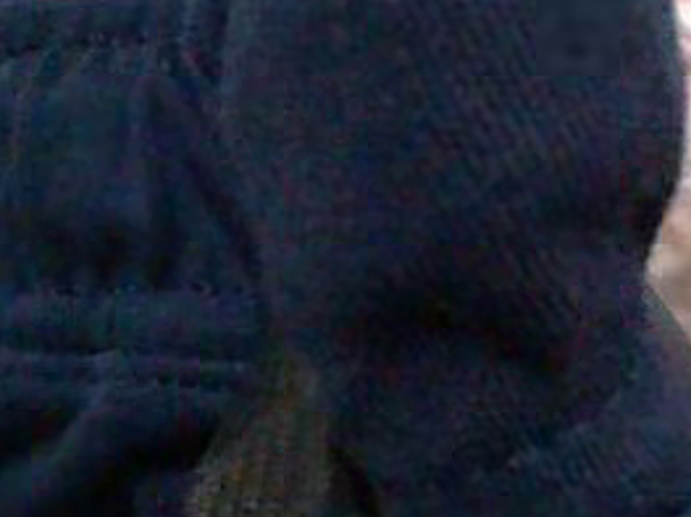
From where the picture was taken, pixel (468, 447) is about 0.06m away.
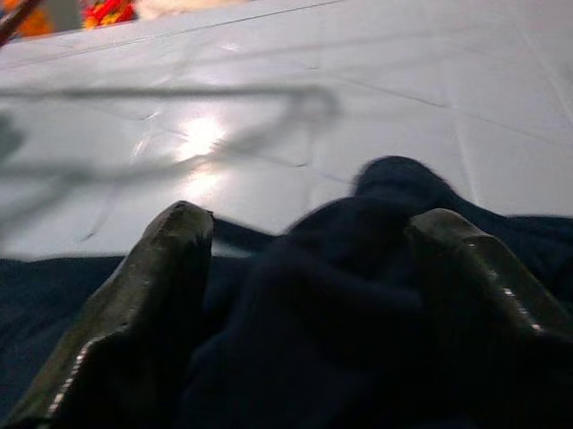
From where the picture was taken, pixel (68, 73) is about 0.27m away.
